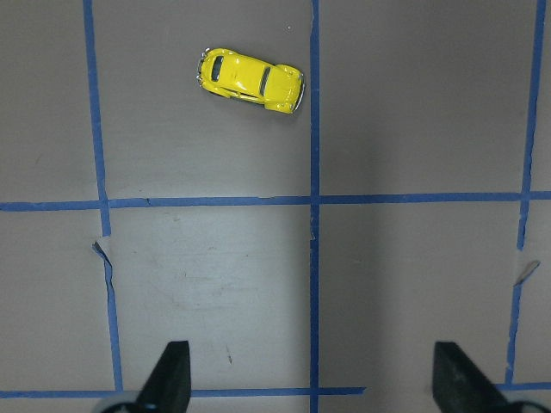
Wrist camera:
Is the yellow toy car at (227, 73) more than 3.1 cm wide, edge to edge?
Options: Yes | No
Yes
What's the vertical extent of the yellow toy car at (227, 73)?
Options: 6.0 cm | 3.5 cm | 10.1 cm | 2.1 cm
3.5 cm
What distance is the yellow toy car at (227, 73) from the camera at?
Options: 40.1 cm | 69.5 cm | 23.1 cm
40.1 cm
